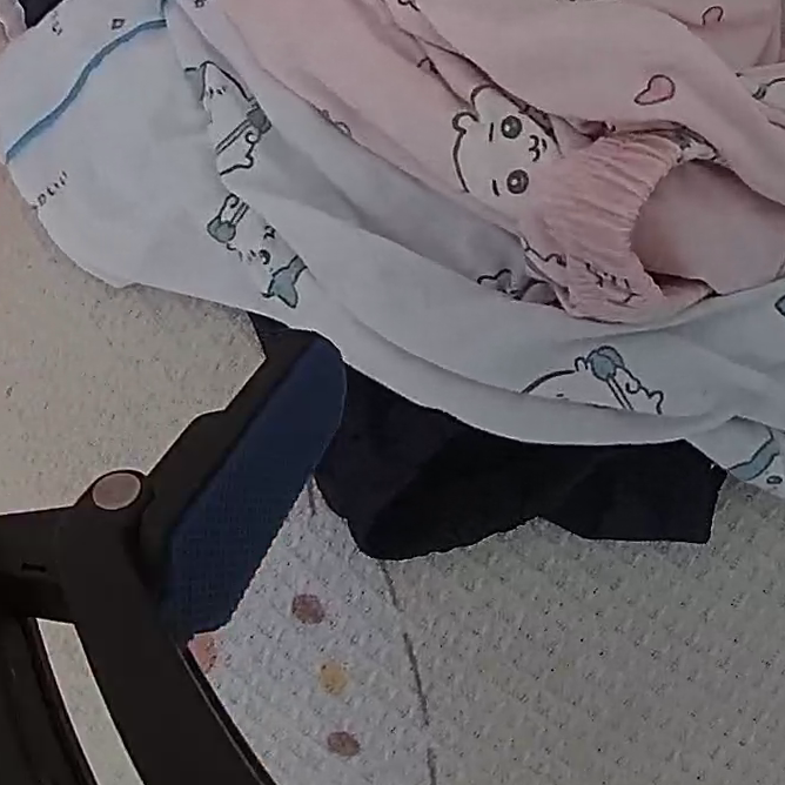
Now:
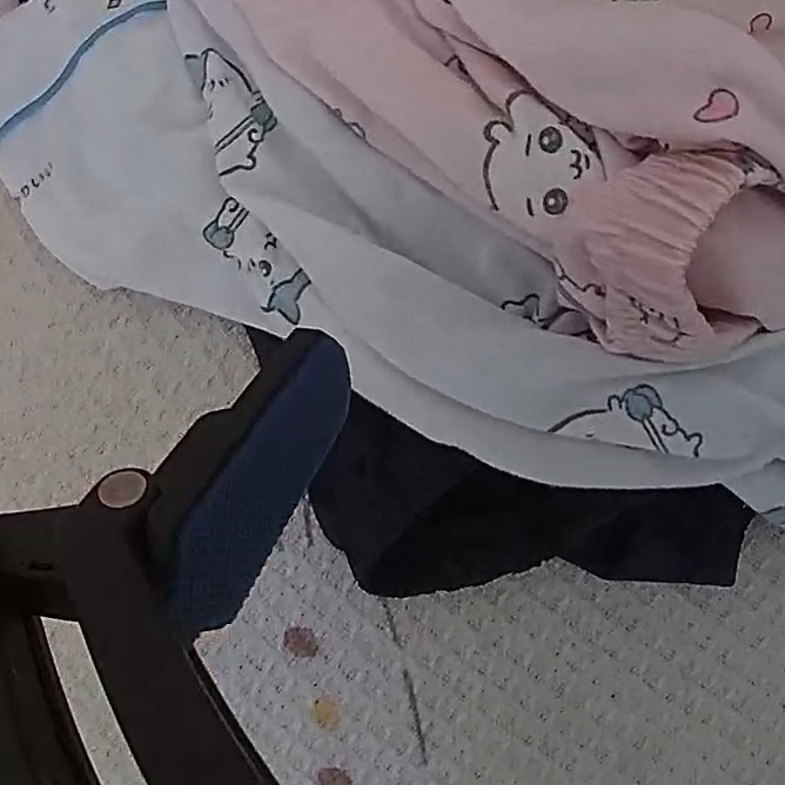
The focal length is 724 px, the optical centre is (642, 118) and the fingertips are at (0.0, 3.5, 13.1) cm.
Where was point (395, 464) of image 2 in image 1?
[388, 431]
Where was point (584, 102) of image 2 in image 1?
[541, 93]
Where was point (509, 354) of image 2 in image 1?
[486, 323]
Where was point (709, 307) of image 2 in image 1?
[657, 271]
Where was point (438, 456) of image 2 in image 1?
[426, 420]
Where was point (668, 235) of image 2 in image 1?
[614, 205]
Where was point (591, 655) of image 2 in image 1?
[579, 614]
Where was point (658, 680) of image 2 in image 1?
[643, 638]
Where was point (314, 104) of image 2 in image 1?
[303, 107]
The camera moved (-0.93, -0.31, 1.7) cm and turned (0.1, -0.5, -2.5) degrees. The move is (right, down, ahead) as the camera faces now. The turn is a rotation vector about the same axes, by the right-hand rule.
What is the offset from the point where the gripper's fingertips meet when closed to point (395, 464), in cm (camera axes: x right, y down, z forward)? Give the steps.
Match in image 1: (388, 431)
Lens distortion: too large to triangulate
Depth by eye ~ 14.2 cm
Right of the camera ~ -5.5 cm
Down from the camera ~ 7.7 cm
From the fingertips = (right, down, depth) - fingertips = (-5.5, 7.7, 14.2) - (0.0, 3.5, 13.1) = (-5.5, 4.2, 1.1) cm
Is that point where the fingertips would close? no
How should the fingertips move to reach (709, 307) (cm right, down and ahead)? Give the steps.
Match in image 1: (657, 271)
Lens distortion: small
Corrected for the turn = (657, 271) rotated by (-0.1, 0.5, 2.5) degrees = (657, 273)
Shift in x = 657 - 709 = -52 px
Pixels from centre = 657 - 642 = 15 px
Depth = (focal length * move right - pixels from centre * move ahead) / shift = (724 * (-0.93) - 15 * 1.7) / (-52) = (-673.32 - 25.5) / (-52) = -698.82 / (-52) = 13.4 cm
Right of the camera = (x - centre x) * depth / focal length = (709 - 642) * 13.4 / 724 = 1.2 cm
Down from the camera = (y - centre y) * depth / focal length = (307 - 118) * 13.4 / 724 = 3.5 cm
From the fingertips = (right, down, depth) - fingertips = (1.2, 3.5, 13.4) - (0.0, 3.5, 13.1) = (1.2, 0.0, 0.3) cm
Is that point where the fingertips would close? yes
